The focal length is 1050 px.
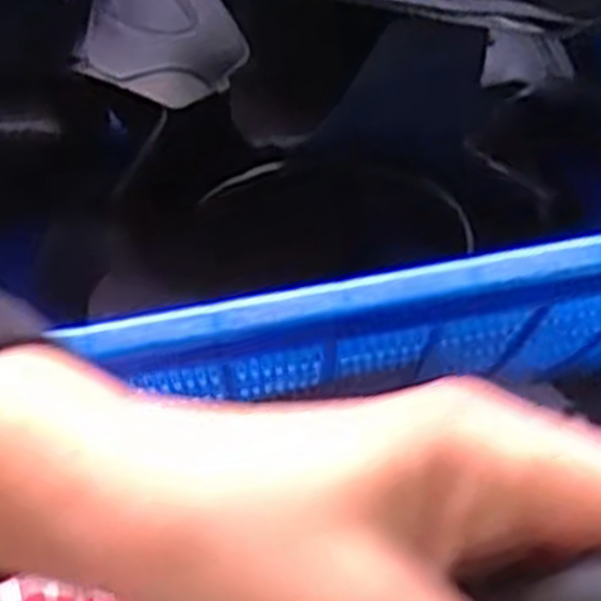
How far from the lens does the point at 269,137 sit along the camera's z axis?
712 millimetres

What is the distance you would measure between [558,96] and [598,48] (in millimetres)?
69

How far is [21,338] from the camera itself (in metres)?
0.25

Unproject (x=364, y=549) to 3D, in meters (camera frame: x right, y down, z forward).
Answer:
(0.012, 0.047, 0.199)

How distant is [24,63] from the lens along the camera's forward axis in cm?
82.1

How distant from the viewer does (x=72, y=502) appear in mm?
218

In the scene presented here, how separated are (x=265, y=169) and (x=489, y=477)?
1.736 ft

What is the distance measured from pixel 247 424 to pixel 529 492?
60 millimetres

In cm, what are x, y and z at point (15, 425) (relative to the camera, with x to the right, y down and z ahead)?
(-6.4, 2.8, 23.0)

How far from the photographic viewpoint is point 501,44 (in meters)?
0.74

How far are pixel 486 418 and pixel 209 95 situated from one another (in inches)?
21.33

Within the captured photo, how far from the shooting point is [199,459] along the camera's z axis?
218 mm

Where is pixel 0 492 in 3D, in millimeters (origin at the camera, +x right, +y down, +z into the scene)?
(-66, 42, 227)

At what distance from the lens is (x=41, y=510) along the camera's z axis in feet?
0.73

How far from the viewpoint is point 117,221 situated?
2.409ft

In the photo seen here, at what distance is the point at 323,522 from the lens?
0.20 meters
